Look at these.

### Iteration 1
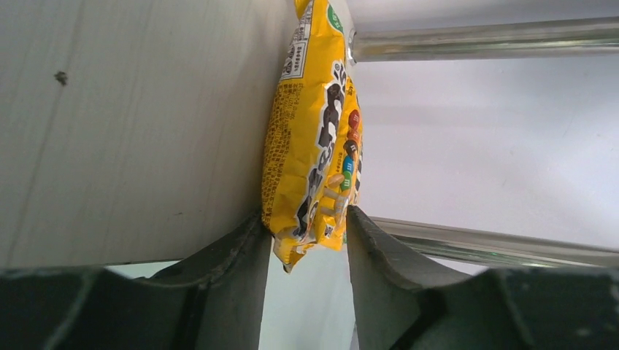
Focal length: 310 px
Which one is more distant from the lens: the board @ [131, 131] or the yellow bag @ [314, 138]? yellow bag
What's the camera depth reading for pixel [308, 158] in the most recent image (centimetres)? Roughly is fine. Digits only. 12
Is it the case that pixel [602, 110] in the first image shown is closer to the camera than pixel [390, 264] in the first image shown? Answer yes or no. No

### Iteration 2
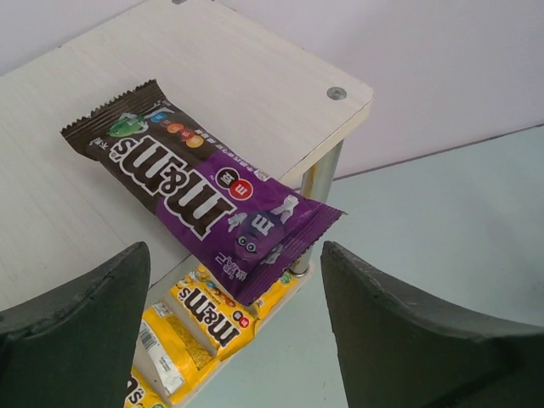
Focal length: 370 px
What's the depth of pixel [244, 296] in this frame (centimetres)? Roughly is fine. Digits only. 15
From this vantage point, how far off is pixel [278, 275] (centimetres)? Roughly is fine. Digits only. 16
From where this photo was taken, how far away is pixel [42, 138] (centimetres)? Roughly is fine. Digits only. 21

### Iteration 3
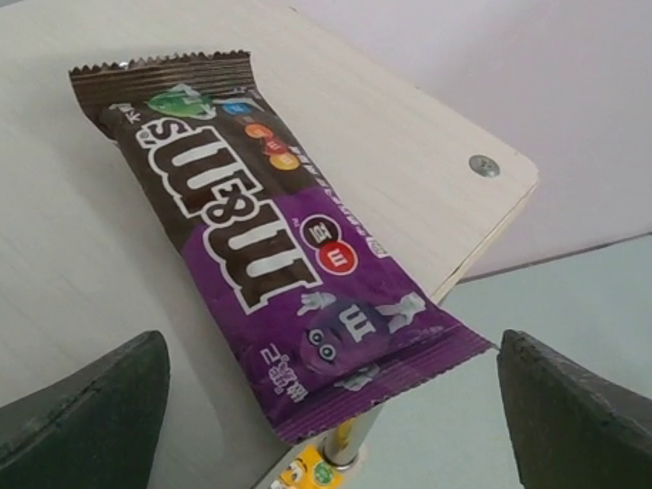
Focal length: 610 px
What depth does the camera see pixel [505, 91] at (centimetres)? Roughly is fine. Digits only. 46
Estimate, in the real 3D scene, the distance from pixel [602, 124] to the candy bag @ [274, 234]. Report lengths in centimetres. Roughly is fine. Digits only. 47

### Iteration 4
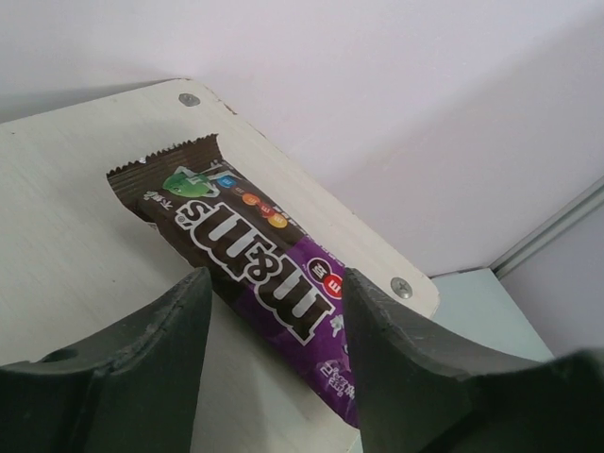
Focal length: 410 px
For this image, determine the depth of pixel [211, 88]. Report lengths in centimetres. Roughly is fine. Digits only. 26
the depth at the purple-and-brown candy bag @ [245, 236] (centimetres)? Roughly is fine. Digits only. 16

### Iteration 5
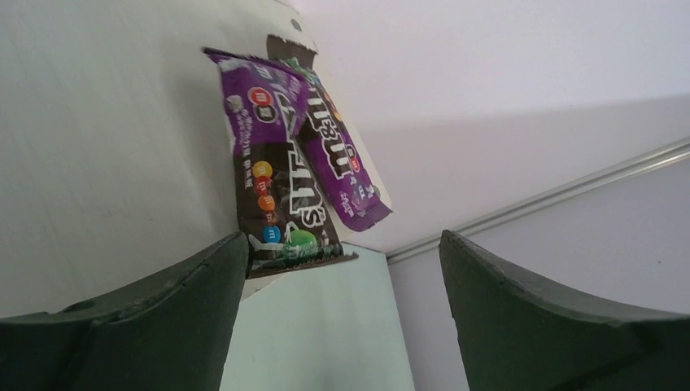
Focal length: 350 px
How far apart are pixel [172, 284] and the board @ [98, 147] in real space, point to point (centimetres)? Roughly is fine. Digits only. 7
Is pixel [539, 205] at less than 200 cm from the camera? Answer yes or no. Yes
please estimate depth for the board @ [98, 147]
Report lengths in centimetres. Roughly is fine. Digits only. 13
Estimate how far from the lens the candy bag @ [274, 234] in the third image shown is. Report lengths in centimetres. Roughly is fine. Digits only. 17
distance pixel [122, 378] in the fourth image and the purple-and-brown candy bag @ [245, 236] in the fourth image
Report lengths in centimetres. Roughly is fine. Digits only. 10

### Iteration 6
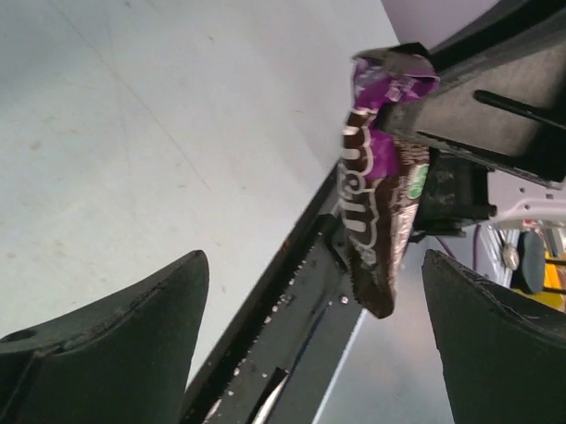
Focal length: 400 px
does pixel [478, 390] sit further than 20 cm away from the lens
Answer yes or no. No
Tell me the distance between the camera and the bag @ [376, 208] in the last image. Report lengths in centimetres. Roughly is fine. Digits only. 16
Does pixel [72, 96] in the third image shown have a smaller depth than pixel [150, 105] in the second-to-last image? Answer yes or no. No
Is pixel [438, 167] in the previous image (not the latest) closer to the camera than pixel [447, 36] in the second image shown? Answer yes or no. No
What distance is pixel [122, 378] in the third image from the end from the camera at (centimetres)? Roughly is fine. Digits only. 6
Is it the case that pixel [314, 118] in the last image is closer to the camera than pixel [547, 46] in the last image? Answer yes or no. No
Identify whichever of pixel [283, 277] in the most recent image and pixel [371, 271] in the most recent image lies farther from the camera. pixel [283, 277] in the most recent image
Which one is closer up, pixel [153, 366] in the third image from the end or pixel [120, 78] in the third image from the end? pixel [153, 366] in the third image from the end
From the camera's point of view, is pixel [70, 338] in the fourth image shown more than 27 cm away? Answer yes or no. No
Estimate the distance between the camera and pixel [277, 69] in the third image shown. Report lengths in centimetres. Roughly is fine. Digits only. 25
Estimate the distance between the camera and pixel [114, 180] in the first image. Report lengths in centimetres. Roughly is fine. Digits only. 8
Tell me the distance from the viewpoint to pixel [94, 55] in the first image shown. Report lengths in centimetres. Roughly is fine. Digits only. 7
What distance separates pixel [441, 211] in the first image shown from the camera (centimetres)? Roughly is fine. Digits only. 43
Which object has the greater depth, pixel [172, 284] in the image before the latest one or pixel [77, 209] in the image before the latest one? pixel [77, 209] in the image before the latest one
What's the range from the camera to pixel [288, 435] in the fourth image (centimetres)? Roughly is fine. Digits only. 14
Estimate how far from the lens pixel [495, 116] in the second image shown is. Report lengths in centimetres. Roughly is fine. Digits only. 64
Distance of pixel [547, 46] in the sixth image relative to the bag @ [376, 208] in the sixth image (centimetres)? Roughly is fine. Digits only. 8
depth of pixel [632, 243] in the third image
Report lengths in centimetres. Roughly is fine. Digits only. 76
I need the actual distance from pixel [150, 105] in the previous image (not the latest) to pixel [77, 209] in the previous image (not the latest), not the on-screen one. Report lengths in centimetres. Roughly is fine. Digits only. 6
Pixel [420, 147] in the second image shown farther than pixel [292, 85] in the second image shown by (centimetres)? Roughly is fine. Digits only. 40
